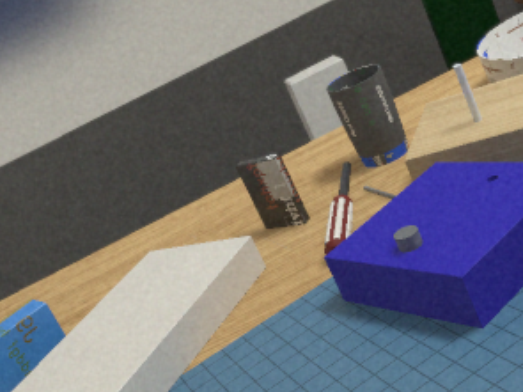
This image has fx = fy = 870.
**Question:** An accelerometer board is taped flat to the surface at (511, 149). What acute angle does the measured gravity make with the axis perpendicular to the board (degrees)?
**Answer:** about 90 deg

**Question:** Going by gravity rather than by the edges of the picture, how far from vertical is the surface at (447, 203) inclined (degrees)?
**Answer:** about 90 deg

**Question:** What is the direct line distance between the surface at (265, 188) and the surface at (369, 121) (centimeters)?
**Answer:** about 10.0 cm

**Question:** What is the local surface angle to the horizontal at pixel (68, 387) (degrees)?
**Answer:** about 0 deg

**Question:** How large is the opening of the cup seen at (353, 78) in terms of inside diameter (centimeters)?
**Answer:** about 4.3 cm

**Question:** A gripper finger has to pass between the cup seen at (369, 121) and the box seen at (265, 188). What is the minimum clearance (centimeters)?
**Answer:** about 7.4 cm

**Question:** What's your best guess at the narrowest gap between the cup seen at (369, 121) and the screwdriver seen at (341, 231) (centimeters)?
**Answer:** about 1.0 cm

